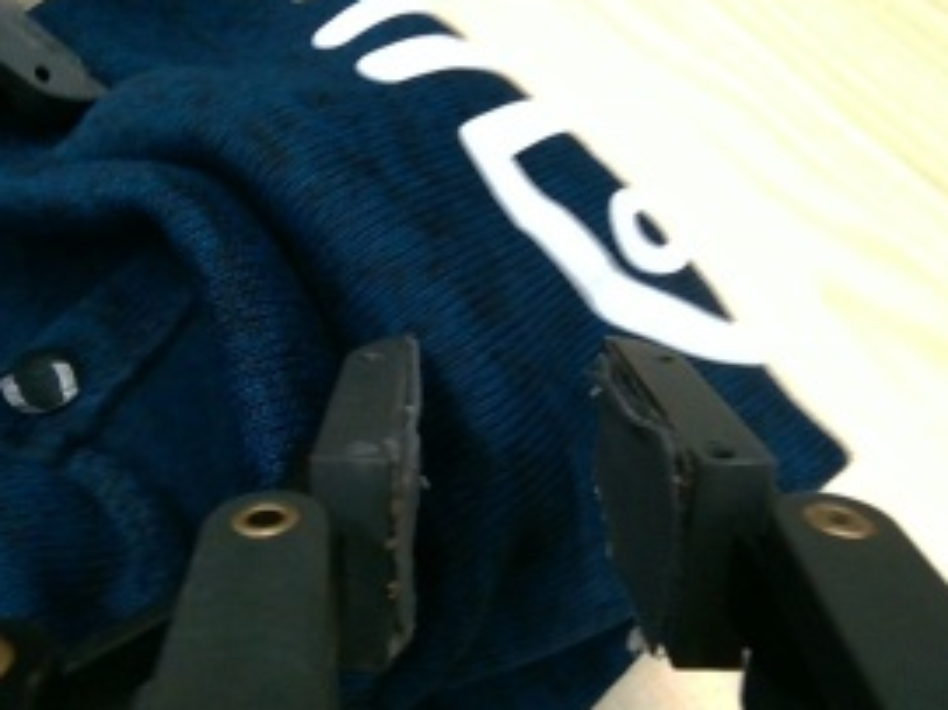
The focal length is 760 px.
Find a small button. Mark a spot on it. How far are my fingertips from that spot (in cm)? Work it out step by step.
Where the fingertips would meet: at (503, 397), depth ≈ 11.2 cm
Small button: at (36, 382), depth ≈ 14.0 cm
Ahead = object depth - fingertip depth = 14.0 - 11.2 = 2.8 cm
Right of the fingertips ≈ -8.4 cm
Down from the fingertips ≈ -0.1 cm
Total distance = sqrt(ahead^2 + right^2 + down^2) = sqrt(2.8^2 + (-8.4)^2 + (-0.1)^2) = 8.9 cm
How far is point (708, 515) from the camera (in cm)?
7.3
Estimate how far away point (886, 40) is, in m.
0.228
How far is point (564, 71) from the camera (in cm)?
21.7
